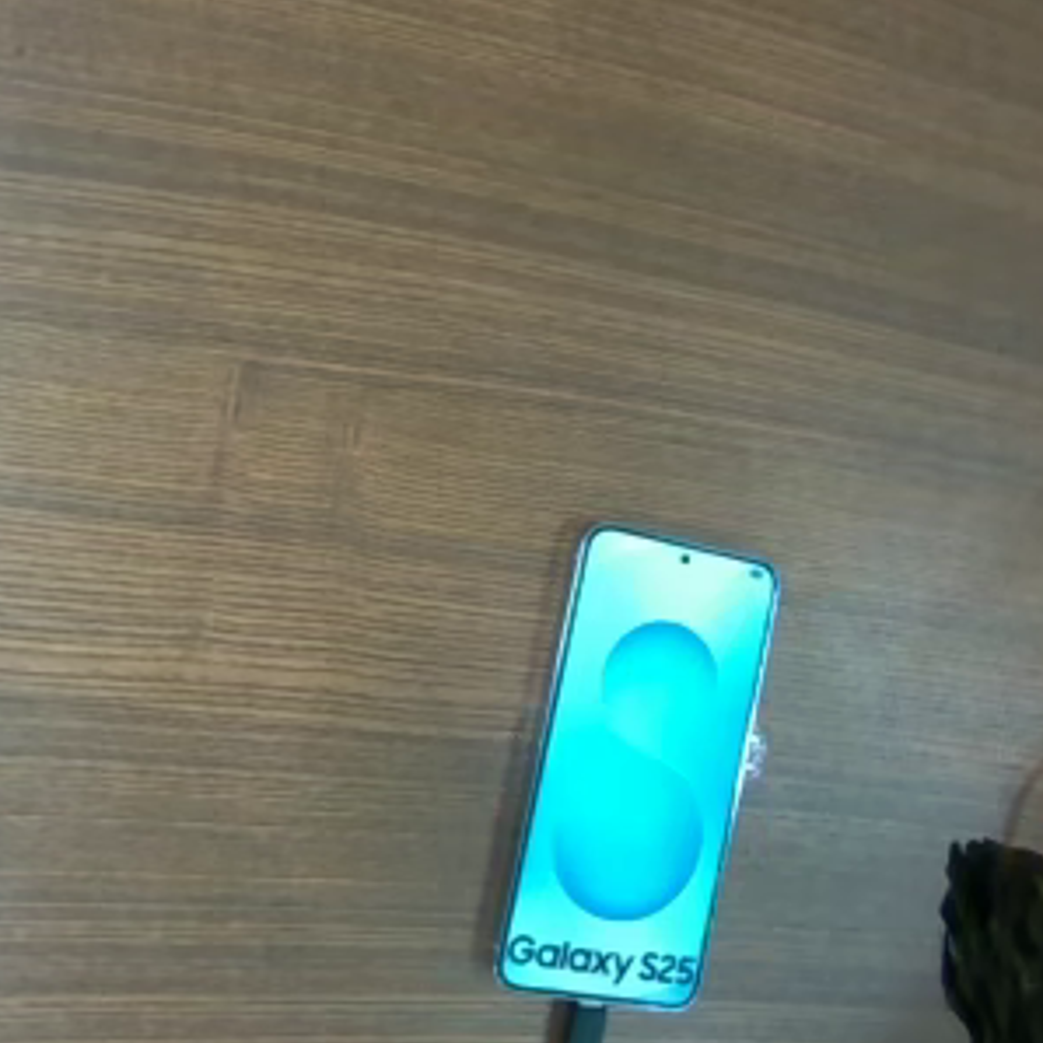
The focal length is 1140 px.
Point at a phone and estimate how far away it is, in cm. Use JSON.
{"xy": [673, 600], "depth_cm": 36.2}
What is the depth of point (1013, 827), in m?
0.409
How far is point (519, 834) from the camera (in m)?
0.354
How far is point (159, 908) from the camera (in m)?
0.324
